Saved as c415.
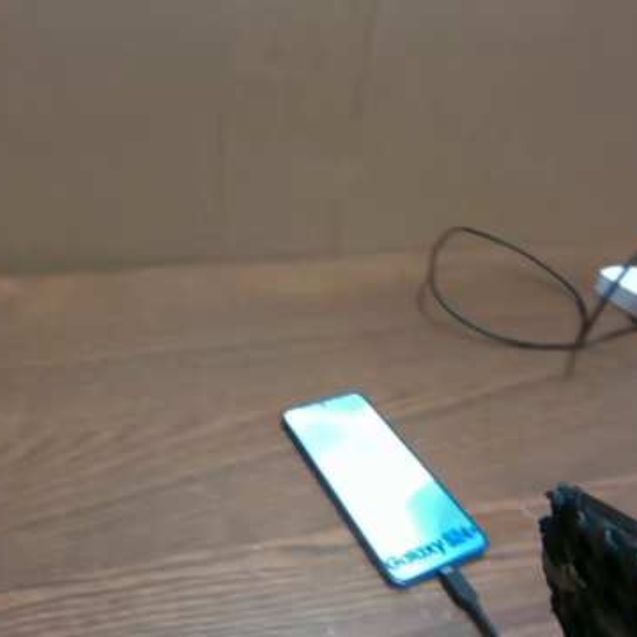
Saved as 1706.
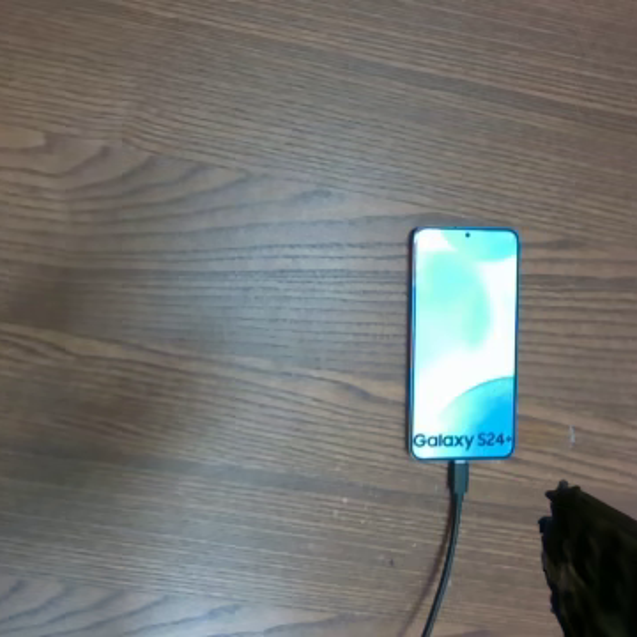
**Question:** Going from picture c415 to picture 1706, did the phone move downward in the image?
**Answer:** no

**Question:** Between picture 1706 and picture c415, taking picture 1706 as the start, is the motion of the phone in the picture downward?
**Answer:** yes

